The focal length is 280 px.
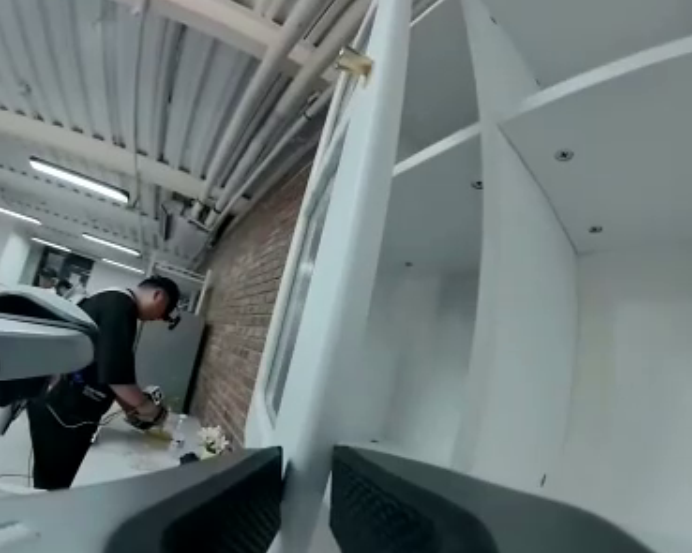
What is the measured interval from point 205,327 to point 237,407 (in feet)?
4.472

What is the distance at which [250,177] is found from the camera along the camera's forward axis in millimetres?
1891

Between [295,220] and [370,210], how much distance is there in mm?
1289

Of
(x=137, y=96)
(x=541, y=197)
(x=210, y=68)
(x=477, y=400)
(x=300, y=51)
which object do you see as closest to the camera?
(x=477, y=400)

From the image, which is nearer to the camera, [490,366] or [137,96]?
[490,366]

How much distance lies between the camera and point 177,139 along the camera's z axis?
7.156 feet

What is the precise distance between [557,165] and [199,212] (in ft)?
9.674

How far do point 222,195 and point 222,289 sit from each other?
788mm

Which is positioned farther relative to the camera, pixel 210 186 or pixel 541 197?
pixel 210 186

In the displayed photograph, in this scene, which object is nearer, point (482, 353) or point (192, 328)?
point (482, 353)

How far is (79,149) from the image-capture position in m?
2.038

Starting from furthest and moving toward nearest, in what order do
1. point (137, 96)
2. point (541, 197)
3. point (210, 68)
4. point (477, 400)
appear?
point (137, 96) > point (210, 68) > point (541, 197) > point (477, 400)

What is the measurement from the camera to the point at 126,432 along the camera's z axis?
108.6 cm

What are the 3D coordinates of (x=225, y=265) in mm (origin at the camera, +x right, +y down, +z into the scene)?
(-1088, -120, 2457)

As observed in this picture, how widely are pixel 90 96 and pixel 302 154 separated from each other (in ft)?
6.310

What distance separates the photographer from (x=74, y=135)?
1.987 metres

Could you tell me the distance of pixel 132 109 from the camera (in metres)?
1.806

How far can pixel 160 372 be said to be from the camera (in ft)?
6.126

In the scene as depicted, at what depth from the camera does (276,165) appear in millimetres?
1823

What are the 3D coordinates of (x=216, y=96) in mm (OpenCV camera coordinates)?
(-848, -1272, 1708)

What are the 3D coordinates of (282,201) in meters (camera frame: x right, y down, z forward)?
(-0.374, -0.456, 1.671)

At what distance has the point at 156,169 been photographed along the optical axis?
8.187 ft

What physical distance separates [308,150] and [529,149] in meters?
1.578
